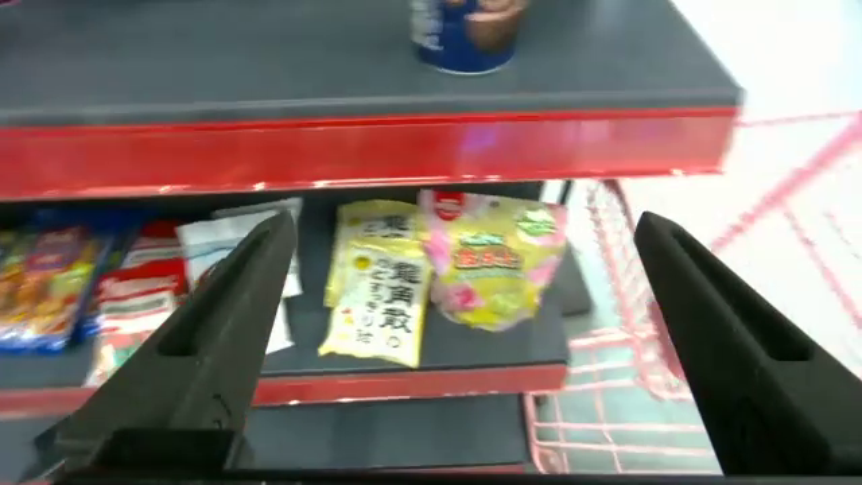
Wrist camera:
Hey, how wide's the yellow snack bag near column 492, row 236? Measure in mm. 151 mm.
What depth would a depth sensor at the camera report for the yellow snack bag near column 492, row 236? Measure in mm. 510 mm.
